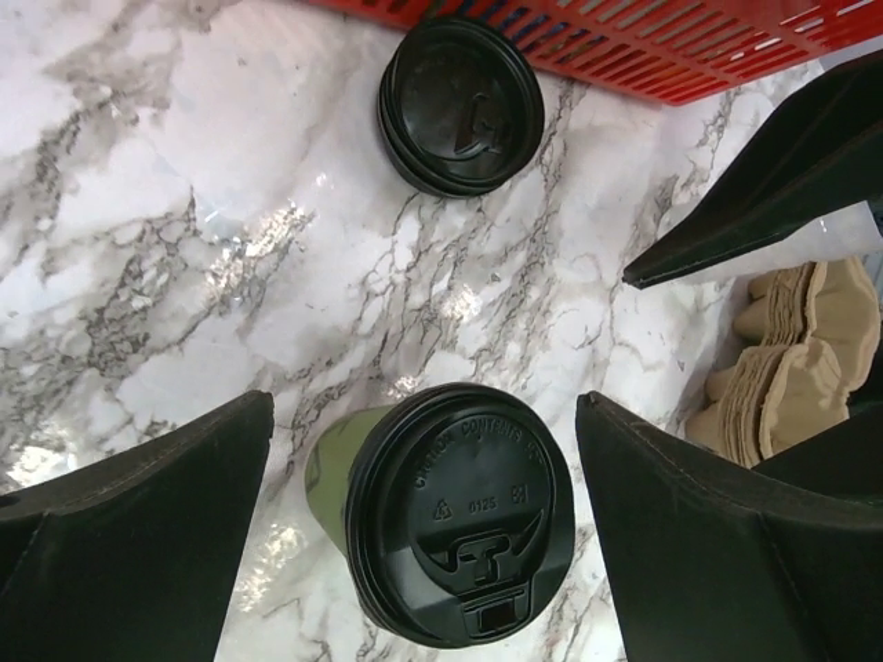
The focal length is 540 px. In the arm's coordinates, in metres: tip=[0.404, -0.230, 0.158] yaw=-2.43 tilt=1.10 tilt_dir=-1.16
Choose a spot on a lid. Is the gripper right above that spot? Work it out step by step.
Lid: at (461, 497)
Spot straight below the gripper: (296, 410)
Error right in the picture ≈ 0.028 m
Error up in the picture ≈ -0.029 m
Picture right, in the arm's axes = (cos(yaw), sin(yaw)) = (cos(-2.43), sin(-2.43)) = (-0.757, -0.653)
Picture up, in the arm's axes = (-sin(yaw), cos(yaw)) = (0.653, -0.757)
Move = error right × picture right + error up × picture up = 0.028 × (-0.757, -0.653) + (-0.029) × (0.653, -0.757) = (-0.040, 0.004) m
Target = tip + move = (0.404, -0.230) + (-0.040, 0.004) = (0.364, -0.226) m
Distance to move = √((-0.040)² + 0.004²) = 0.040 m
Lined up (within 0.02 m)? 0.040 ≥ 0.02, so no
